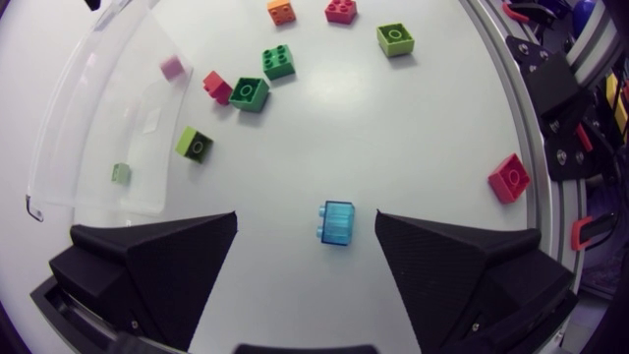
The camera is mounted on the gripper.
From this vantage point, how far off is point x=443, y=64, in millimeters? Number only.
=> 193
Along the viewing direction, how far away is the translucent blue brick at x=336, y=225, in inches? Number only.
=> 6.0
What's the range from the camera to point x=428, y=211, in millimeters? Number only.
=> 163
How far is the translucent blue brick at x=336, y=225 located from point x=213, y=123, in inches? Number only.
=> 7.3
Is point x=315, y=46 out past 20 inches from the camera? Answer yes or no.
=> no
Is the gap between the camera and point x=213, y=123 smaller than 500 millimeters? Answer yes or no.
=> yes
